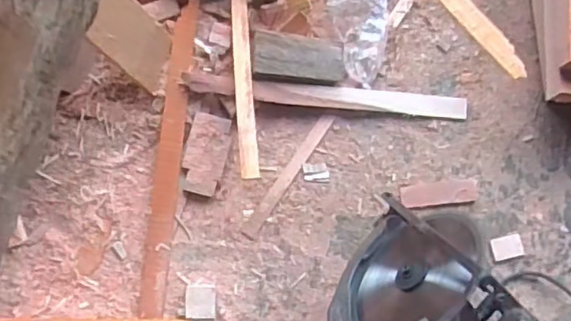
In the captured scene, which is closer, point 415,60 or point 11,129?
point 11,129

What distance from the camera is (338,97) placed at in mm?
853

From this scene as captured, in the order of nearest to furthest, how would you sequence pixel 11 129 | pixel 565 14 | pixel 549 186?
pixel 11 129, pixel 565 14, pixel 549 186

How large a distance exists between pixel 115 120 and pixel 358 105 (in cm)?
34.1

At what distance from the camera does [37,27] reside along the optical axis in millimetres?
219

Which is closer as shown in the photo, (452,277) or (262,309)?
(452,277)

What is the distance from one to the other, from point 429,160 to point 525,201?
0.152 m

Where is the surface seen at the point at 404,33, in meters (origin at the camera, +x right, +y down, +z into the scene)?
(0.178, -0.191, 0.907)

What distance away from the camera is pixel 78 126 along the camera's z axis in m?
0.826

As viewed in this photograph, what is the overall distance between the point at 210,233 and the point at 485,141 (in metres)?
0.423

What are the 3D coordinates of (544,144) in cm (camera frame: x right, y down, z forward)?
(38.4, -2.4, 88.9)

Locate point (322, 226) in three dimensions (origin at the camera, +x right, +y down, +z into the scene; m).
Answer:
(0.052, 0.094, 0.850)

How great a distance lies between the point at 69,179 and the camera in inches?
32.24

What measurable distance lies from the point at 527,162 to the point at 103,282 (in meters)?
0.627

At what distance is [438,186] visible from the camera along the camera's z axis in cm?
86.8

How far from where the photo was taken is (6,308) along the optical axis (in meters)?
0.774

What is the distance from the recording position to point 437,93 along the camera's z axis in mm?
898

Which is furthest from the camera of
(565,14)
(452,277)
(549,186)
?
(549,186)

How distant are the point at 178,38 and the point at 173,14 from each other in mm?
37

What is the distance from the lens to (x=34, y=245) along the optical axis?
804 mm

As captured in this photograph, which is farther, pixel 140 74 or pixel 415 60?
pixel 415 60

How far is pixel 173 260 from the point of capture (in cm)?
81.5

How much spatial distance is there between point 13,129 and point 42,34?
0.037 meters
